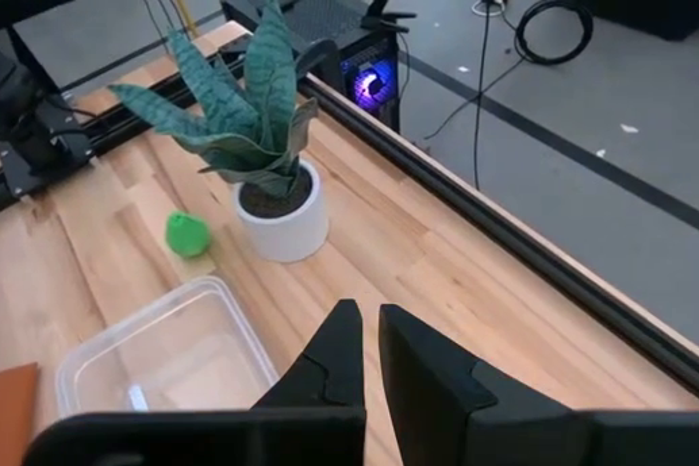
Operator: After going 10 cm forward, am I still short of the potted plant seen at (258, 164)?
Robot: Yes
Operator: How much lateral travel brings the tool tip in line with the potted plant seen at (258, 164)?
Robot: Left: 6.6 cm
